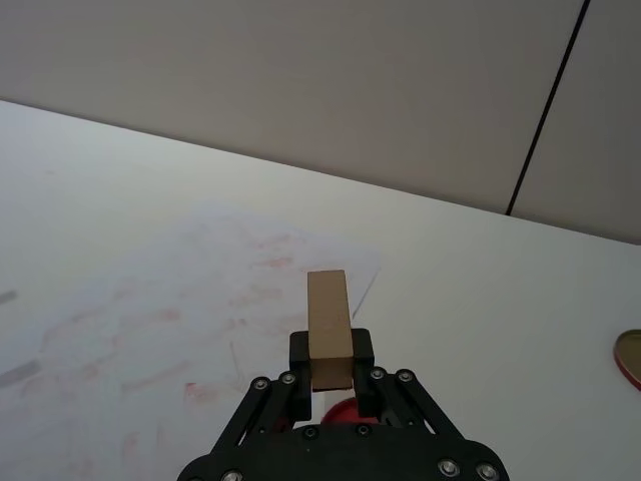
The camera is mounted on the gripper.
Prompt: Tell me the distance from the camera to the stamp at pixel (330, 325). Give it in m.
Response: 0.173 m.

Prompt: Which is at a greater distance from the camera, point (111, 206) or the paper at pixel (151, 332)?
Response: Point (111, 206).

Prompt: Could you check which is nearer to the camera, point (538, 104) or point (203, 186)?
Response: Point (538, 104).

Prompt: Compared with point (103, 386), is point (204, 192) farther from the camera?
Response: Yes.

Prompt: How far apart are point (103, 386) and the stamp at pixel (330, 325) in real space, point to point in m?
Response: 0.175 m.

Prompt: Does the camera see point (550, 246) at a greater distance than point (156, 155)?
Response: No.

